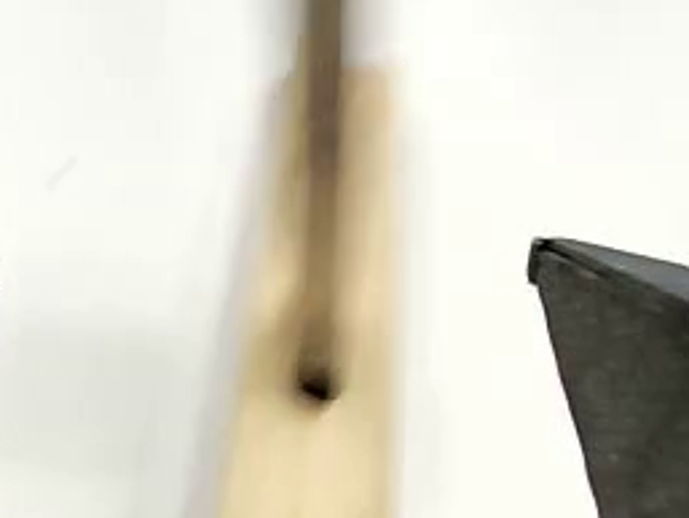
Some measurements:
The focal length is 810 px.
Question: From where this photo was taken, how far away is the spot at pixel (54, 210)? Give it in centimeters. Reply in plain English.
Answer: The spot at pixel (54, 210) is at a depth of 21.4 centimeters.

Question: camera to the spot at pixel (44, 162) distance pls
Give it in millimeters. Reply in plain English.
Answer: The camera sees the spot at pixel (44, 162) at a depth of 222 millimeters.

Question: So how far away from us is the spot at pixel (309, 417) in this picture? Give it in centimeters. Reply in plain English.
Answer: From where the picture was taken, the spot at pixel (309, 417) is about 16.1 centimeters away.

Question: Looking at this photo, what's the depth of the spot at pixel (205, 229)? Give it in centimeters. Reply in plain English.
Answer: From where the picture was taken, the spot at pixel (205, 229) is about 22.0 centimeters away.

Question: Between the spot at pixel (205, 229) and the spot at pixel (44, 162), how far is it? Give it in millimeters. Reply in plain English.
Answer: The distance separating the spot at pixel (44, 162) and the spot at pixel (205, 229) is roughly 50 millimeters.

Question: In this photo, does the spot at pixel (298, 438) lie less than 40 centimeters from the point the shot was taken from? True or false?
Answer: True

